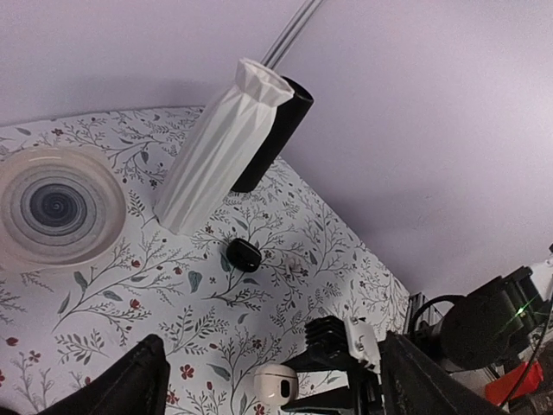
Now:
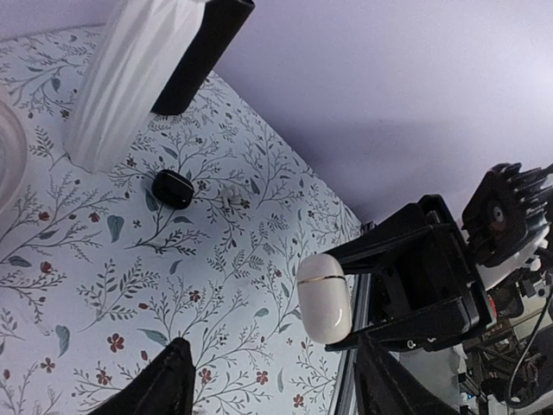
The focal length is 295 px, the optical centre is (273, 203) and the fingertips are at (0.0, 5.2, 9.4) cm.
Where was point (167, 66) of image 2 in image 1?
[246, 156]
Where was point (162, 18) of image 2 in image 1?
[246, 119]
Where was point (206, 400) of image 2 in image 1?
out of view
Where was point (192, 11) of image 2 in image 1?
[268, 113]
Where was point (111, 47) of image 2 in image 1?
[203, 140]
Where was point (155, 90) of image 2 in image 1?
[236, 174]
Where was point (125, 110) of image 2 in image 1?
[211, 189]
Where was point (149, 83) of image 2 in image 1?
[232, 169]
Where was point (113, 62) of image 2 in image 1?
[204, 152]
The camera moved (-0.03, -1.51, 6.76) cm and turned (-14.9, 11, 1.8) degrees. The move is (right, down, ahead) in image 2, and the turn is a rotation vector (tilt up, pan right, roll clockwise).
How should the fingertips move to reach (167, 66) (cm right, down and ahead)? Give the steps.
Same point in image 1: (246, 156)
Lens distortion: too large to triangulate
Depth by eye ≈ 22.4 cm
Right of the camera ≈ -9.2 cm
Down from the camera ≈ -11.8 cm
Offset = (right, down, depth) - fingertips = (-9.2, -11.8, 22.4) - (0.0, 5.2, 9.4) = (-9.2, -17.0, 13.0) cm
Would closing now pinch that exact spot? no
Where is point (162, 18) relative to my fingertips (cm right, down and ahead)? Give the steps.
Same point in image 1: (246, 119)
Lens distortion: too large to triangulate
Depth by eye ≈ 18.2 cm
Right of the camera ≈ -8.4 cm
Down from the camera ≈ -14.0 cm
Offset = (right, down, depth) - fingertips = (-8.4, -14.0, 18.2) - (0.0, 5.2, 9.4) = (-8.4, -19.2, 8.8) cm
Would closing now pinch that exact spot? no
